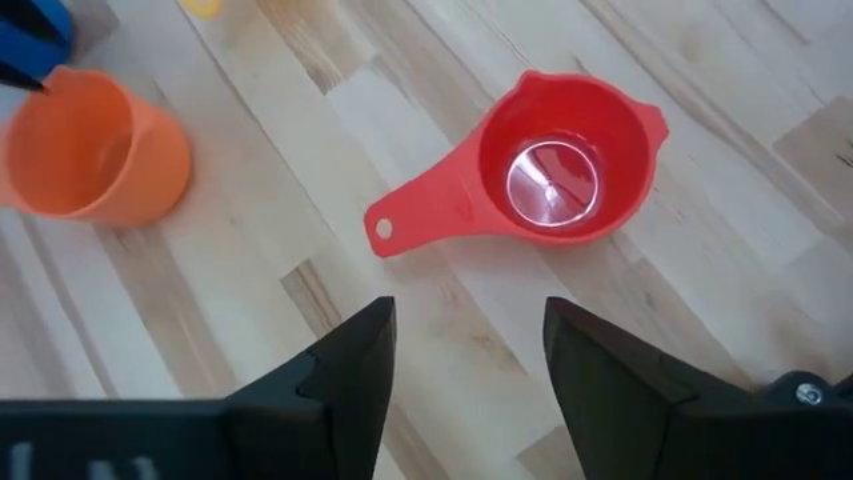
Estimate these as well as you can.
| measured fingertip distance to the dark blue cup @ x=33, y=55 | 35.8 cm |
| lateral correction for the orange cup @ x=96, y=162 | 23.2 cm to the left |
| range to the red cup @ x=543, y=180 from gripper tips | 14.8 cm |
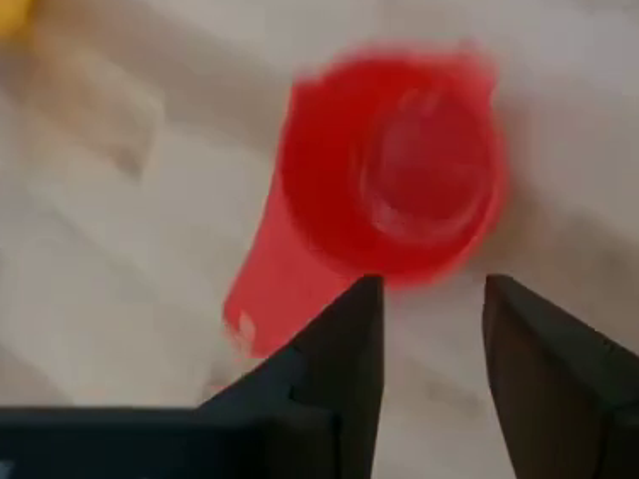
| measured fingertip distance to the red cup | 12.1 cm |
